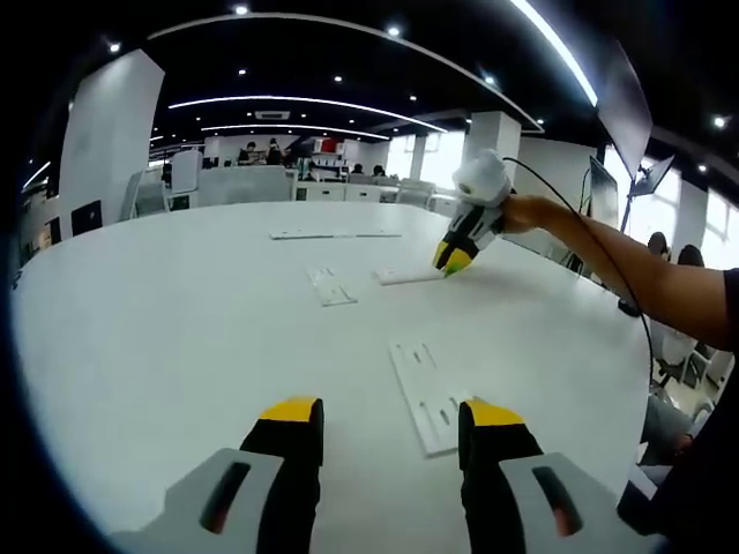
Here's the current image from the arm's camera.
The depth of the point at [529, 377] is 0.180 meters.
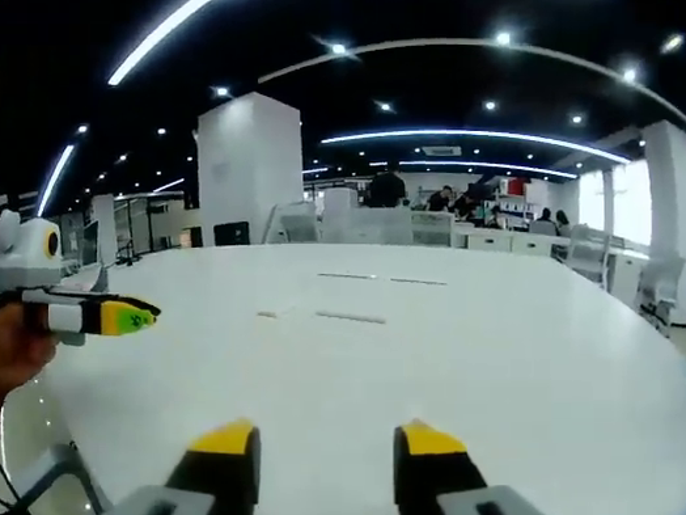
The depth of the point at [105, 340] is 0.290 meters.
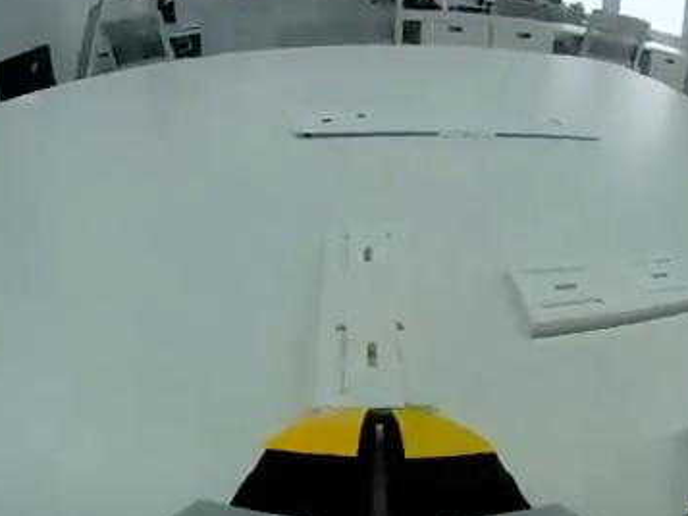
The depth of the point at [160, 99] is 0.543 meters.
